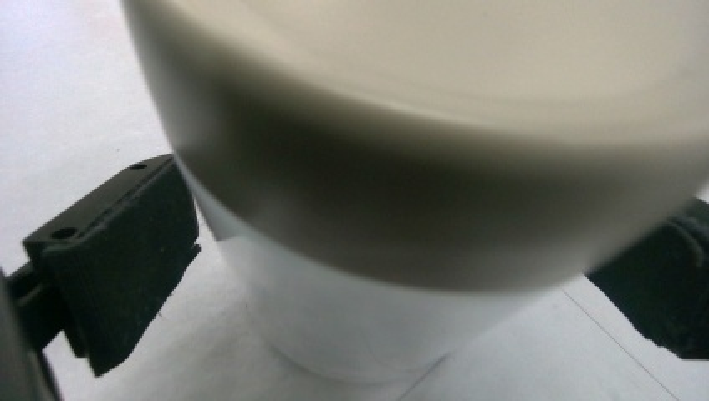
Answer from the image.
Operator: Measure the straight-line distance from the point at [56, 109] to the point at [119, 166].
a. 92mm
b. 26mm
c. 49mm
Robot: c
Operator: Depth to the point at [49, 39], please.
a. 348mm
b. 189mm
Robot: b
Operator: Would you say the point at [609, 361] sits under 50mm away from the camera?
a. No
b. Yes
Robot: a
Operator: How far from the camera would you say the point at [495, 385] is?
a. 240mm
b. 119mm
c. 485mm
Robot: b
